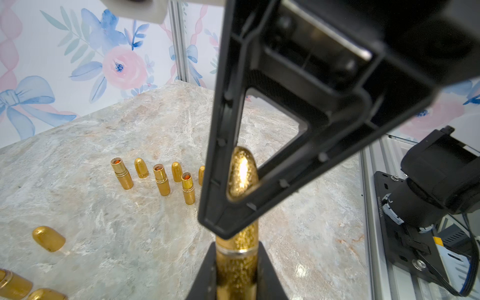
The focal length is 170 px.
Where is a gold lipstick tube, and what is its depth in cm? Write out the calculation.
Pixel: (122, 173)
Opposite edges: (114, 158), (129, 188)
Span in the image = √((129 - 114)² + (188 - 158)²) = 34 px
Actual span ≈ 5.9 cm
Distance from the camera = focal length · actual span / span in the image = 170 · 5.9 / 34 = 29.5 cm
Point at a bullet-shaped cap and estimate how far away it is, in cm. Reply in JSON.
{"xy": [49, 239], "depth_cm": 22.0}
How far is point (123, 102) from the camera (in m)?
0.54
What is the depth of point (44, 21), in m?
0.37
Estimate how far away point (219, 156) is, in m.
0.06
